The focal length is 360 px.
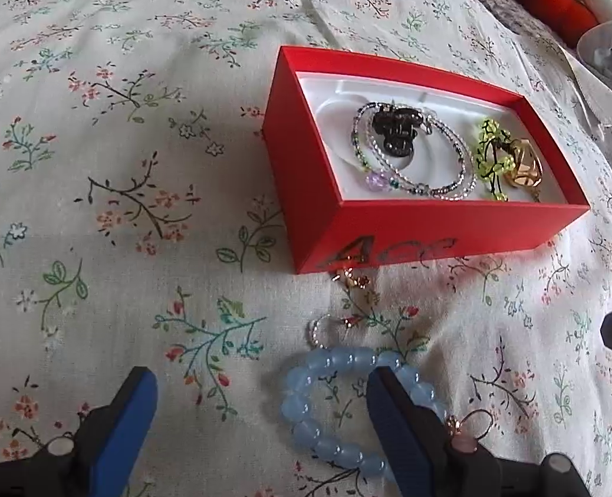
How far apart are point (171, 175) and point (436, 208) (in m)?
0.121

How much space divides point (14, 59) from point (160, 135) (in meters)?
0.157

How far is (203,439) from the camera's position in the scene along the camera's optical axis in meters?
0.120

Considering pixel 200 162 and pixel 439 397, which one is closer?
pixel 439 397

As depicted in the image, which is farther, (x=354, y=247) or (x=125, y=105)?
(x=125, y=105)

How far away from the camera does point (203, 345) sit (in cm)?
13.7

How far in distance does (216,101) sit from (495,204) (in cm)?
15.5

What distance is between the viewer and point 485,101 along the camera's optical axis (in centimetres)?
20.5

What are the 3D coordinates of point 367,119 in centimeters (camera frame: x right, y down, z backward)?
(3.0, -6.2, -16.6)

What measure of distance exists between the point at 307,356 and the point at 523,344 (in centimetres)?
13.4

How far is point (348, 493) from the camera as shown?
12.5 cm

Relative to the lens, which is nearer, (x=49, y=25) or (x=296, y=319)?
(x=296, y=319)

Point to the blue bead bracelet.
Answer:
[321, 416]

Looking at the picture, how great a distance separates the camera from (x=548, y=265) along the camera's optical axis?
0.698 feet

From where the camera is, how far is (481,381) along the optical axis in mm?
162

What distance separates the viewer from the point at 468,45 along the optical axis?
1.212 ft

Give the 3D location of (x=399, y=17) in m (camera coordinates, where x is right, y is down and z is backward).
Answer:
(0.114, -0.263, -0.345)

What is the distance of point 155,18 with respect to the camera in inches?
9.48
